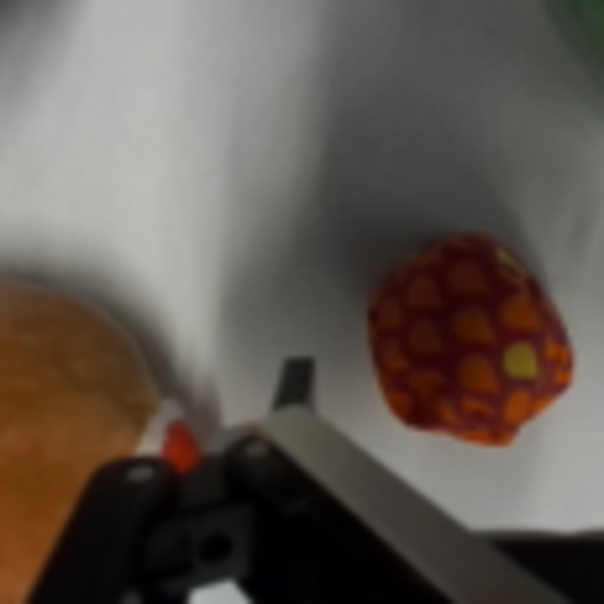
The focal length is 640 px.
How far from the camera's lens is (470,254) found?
0.189 meters

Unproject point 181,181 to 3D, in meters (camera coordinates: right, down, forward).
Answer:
(-0.041, -0.042, 0.223)

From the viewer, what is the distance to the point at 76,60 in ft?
0.700

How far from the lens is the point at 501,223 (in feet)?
0.733

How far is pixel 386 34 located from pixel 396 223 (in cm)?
6.4

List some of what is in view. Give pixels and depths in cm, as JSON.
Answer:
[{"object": "red ball", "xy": [470, 338], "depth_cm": 18.2}]

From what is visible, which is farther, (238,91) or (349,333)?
(349,333)

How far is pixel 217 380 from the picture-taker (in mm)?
244

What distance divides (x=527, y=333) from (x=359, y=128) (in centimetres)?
9.0

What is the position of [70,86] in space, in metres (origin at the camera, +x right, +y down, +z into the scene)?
(-0.076, -0.072, 0.216)

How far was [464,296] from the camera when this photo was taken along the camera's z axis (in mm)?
184

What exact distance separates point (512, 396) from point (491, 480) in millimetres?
83

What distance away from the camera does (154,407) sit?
211 mm

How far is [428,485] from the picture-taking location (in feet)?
0.838

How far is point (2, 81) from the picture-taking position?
0.710ft

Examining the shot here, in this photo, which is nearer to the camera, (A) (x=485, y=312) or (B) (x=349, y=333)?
(A) (x=485, y=312)

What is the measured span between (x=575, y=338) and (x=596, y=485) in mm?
66

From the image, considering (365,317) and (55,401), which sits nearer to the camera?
(55,401)
